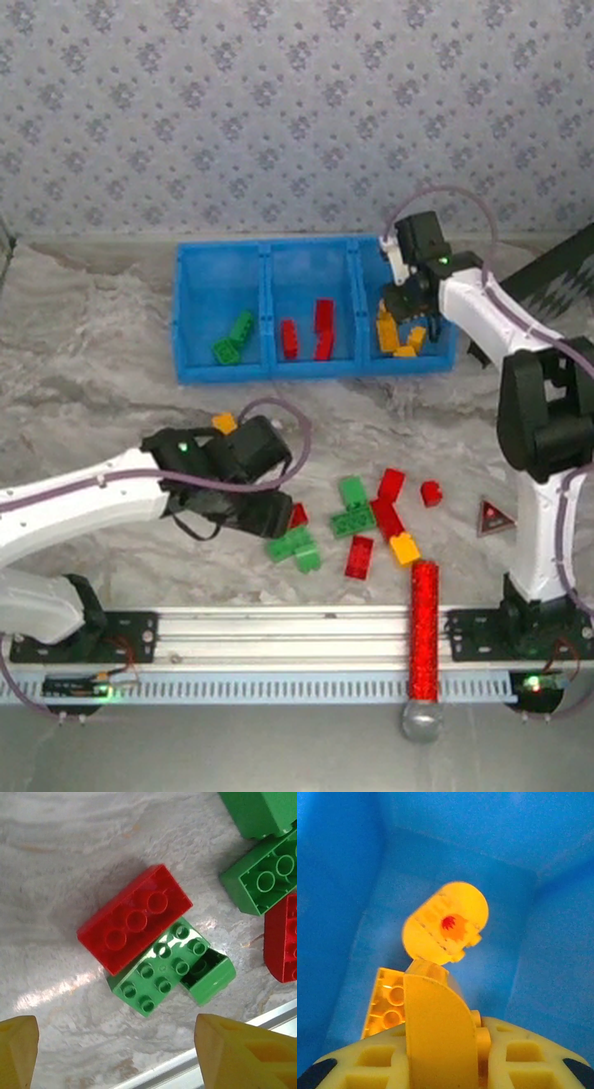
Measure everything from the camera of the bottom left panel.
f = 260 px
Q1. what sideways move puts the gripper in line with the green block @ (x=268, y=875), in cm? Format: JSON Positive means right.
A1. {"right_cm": 9.6}

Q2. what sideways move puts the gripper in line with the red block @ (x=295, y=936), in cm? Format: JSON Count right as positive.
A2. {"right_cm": 12.4}

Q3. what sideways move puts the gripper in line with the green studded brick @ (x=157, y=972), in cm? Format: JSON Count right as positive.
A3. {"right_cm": 2.7}

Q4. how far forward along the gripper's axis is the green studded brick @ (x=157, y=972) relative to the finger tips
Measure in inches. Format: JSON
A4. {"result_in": 2.6}

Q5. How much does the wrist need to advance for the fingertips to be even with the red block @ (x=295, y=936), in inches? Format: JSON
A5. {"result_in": 3.5}

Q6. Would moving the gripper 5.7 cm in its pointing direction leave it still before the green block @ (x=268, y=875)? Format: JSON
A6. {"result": true}

